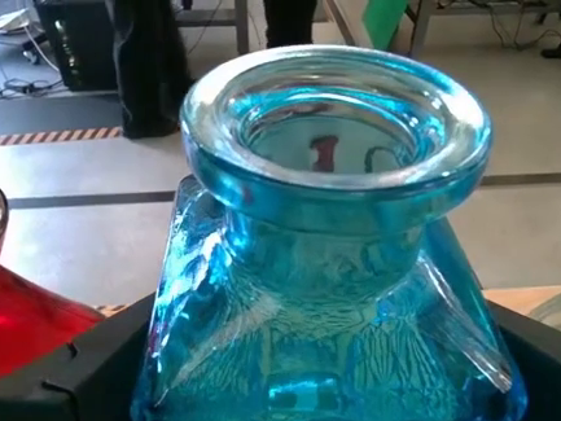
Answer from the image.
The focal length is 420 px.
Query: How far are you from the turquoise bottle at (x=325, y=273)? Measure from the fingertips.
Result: 0.040 metres
